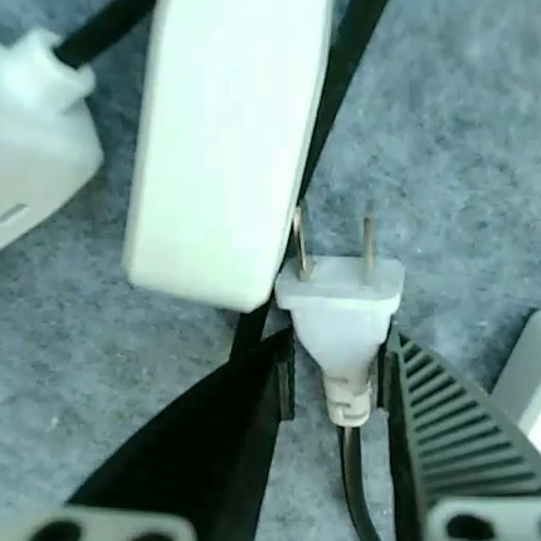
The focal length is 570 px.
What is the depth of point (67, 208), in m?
0.114
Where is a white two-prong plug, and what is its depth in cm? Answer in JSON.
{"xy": [339, 303], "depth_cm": 10.7}
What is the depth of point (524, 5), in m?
0.088
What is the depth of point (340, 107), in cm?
9.9
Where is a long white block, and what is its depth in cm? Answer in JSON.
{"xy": [232, 117], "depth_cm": 7.1}
